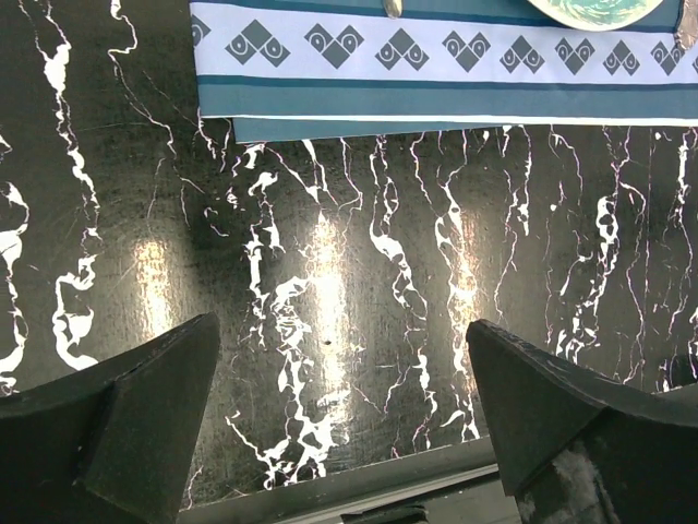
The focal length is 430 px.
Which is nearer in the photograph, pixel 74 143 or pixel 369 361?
pixel 74 143

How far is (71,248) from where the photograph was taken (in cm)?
26.3

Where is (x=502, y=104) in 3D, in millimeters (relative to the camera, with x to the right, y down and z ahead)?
(122, -131, 341)

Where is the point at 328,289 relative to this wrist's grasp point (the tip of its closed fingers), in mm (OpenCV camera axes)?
(-14, -2, 166)

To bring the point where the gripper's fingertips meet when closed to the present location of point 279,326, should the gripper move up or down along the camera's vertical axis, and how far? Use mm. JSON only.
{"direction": "down", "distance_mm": 25}

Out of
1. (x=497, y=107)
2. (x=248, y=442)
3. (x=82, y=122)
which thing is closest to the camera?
(x=82, y=122)

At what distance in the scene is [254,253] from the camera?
0.30 meters

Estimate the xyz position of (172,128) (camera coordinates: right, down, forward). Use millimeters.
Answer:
(-115, -89, 272)

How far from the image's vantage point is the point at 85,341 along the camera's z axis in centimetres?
27.1

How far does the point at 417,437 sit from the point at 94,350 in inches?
9.85

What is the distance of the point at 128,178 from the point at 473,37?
273 mm

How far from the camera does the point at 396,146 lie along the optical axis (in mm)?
319

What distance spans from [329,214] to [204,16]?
0.494 ft

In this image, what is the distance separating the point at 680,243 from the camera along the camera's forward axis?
41.9 centimetres

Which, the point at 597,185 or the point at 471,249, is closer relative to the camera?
the point at 471,249

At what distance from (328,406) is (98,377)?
256 mm

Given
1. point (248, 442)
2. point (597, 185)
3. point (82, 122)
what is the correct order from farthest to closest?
point (597, 185), point (248, 442), point (82, 122)

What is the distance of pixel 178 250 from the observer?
0.28m

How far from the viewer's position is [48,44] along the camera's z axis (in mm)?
248

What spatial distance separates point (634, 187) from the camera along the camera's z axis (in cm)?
39.3

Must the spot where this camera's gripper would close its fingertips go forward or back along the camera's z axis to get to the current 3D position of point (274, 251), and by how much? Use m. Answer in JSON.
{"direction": "forward", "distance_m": 0.151}

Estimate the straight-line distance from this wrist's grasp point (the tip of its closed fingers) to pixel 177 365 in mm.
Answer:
58

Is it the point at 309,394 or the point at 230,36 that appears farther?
the point at 309,394

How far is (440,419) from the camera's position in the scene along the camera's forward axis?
0.36 meters

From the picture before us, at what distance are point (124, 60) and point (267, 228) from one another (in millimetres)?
135

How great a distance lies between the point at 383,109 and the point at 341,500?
30.8 centimetres

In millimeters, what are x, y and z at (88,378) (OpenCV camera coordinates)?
(-54, 23, 86)
